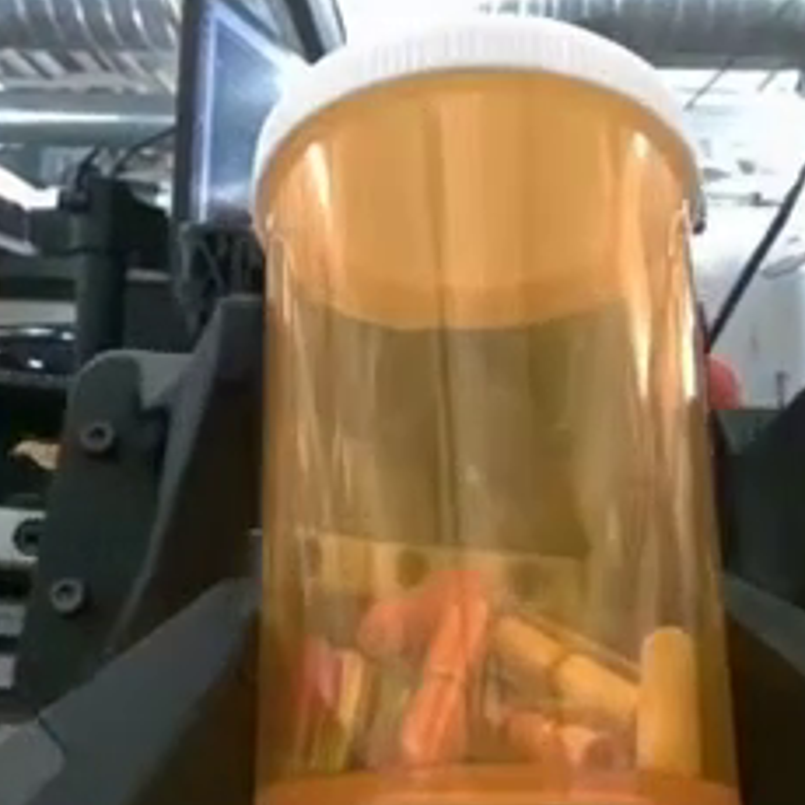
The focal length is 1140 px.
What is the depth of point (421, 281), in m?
0.093
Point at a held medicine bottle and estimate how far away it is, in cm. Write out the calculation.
Position in the image: (477, 442)
Endpoints: (264, 435), (708, 435)
Size in pixels = 708 - 264 = 444 px
Physical size ~ 3.8 cm
Distance from the camera = focal length * physical size / size in pixels = 1140 * 3.8 / 444 = 9.8 cm
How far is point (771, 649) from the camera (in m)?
0.088
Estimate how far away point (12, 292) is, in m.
5.396
